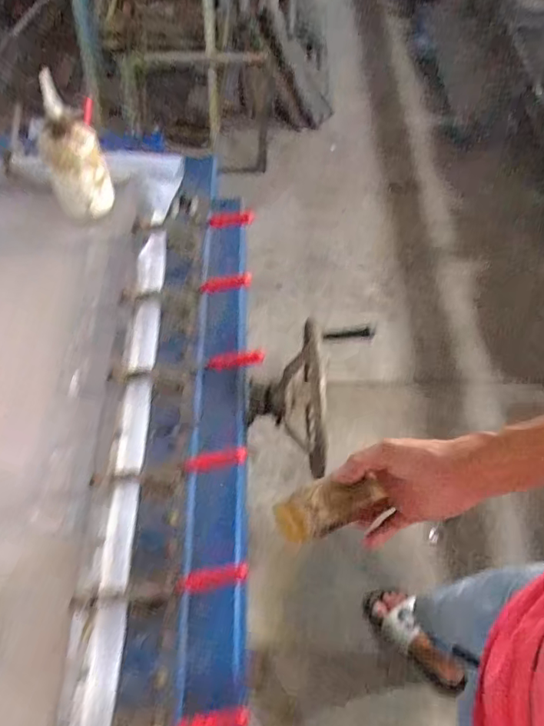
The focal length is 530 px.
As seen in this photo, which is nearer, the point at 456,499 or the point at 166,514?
the point at 456,499

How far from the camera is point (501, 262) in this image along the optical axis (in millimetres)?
1677

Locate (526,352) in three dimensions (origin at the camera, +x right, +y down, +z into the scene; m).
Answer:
(0.754, -0.031, 1.562)

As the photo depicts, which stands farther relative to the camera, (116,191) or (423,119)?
(423,119)

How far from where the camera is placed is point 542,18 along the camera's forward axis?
1369mm

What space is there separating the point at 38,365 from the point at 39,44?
1.60 meters

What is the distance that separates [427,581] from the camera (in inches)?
55.40

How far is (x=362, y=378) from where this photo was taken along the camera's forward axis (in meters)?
1.55

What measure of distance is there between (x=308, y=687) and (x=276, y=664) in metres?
0.09

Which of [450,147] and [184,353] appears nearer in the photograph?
[184,353]

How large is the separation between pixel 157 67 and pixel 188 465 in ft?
5.45

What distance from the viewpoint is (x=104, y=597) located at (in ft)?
2.09

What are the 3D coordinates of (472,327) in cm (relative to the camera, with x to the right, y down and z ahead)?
(62.3, -11.1, 163.7)

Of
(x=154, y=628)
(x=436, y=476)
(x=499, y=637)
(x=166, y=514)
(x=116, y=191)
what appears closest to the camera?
(x=436, y=476)

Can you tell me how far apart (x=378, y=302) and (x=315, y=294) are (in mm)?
206

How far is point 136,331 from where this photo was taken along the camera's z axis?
0.82 meters

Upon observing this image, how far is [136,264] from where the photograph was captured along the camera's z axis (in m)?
0.91

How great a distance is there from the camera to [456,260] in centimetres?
168.3

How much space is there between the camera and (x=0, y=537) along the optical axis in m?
0.69

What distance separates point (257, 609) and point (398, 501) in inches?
37.58

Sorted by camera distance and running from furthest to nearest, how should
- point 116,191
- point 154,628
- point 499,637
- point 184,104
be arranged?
point 184,104 > point 116,191 > point 154,628 > point 499,637

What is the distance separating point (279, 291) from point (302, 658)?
105.8 cm

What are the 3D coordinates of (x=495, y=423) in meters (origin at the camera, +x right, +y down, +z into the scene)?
(0.671, 0.181, 1.581)
